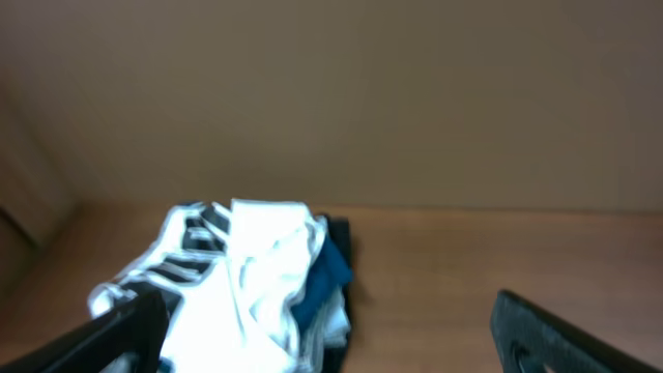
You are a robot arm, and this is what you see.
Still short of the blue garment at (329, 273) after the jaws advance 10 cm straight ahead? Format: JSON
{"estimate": true}
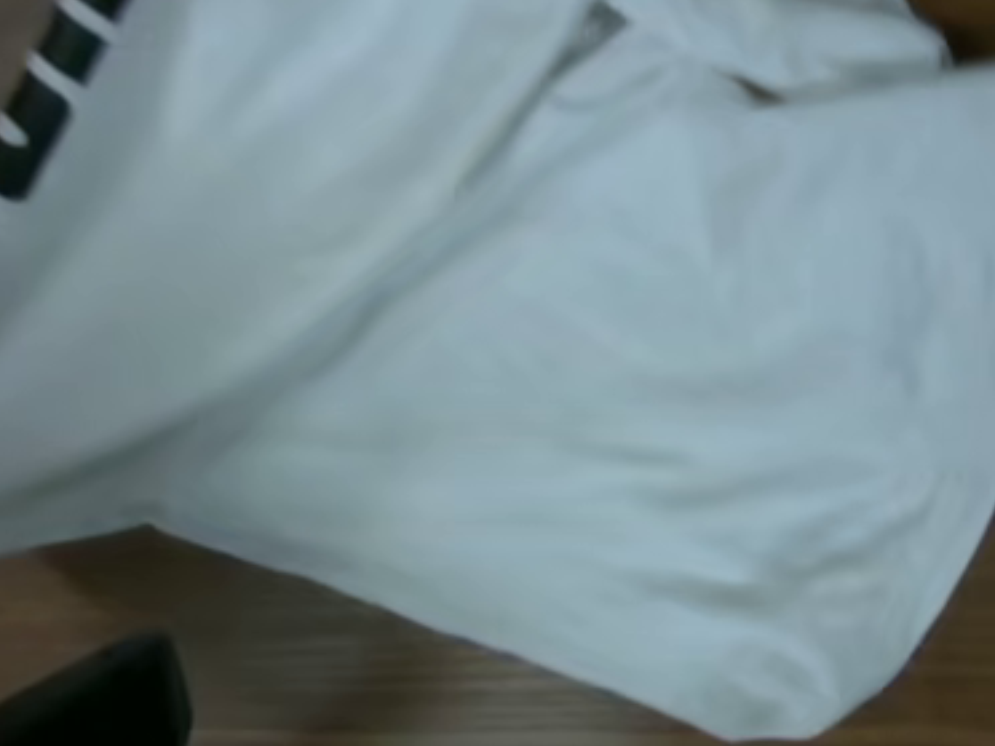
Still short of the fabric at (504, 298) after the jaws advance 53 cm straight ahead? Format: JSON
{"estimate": false}
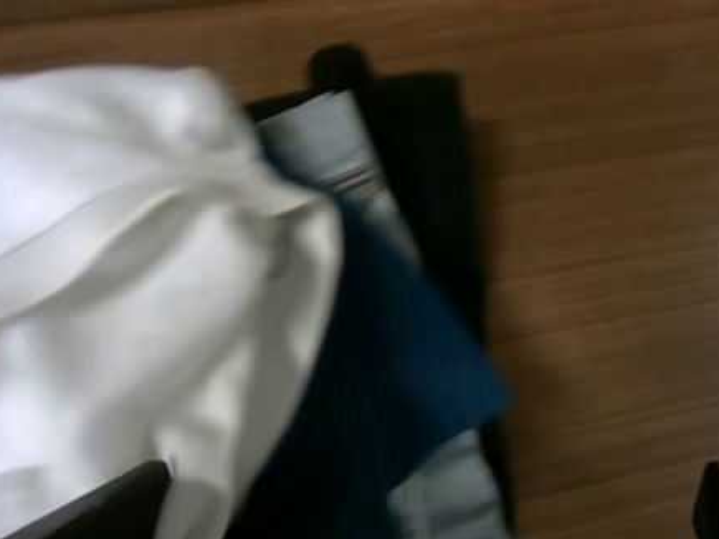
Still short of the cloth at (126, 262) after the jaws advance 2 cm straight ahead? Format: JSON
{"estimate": true}
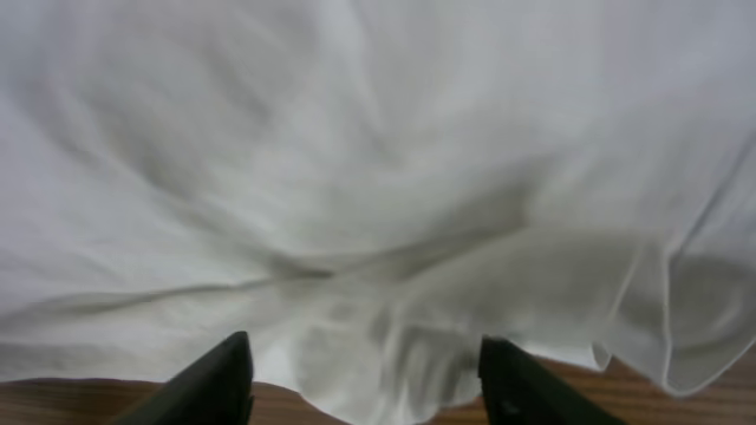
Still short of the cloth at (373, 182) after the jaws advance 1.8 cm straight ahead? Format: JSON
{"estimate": true}
